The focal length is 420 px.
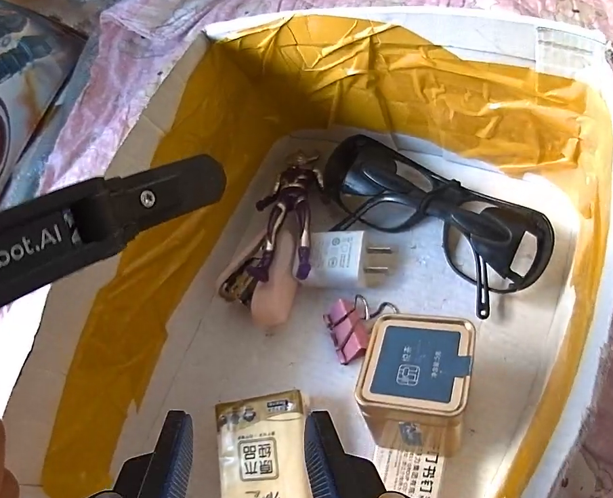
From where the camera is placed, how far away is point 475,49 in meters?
0.169

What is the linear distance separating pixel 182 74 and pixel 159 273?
12.5 centimetres

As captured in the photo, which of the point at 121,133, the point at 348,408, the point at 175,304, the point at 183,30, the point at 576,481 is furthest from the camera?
the point at 183,30

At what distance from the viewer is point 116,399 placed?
9.19 inches

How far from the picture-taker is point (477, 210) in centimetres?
22.5

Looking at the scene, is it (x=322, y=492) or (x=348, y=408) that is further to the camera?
(x=348, y=408)

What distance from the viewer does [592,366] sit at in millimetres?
85

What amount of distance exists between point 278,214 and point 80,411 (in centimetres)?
17.5

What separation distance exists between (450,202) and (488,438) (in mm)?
129

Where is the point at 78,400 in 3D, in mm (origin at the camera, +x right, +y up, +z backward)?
(-135, -87, -209)

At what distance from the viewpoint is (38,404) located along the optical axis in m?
0.184

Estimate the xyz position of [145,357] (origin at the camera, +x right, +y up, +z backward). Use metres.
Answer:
(-0.104, -0.069, -0.250)

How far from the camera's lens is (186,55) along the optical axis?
0.747 feet

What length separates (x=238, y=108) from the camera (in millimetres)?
272

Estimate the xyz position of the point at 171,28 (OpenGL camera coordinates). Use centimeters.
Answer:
(-16.3, 29.8, -47.8)

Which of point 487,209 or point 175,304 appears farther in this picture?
point 175,304

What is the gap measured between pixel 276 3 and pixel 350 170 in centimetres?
29.4

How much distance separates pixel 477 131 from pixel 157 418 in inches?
11.07

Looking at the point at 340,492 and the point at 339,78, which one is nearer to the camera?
the point at 340,492

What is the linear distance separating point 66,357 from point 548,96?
0.287m

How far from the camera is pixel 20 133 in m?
0.522

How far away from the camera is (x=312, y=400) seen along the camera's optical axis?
231 millimetres

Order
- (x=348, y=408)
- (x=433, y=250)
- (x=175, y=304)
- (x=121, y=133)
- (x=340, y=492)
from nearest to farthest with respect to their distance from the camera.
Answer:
1. (x=340, y=492)
2. (x=348, y=408)
3. (x=433, y=250)
4. (x=175, y=304)
5. (x=121, y=133)
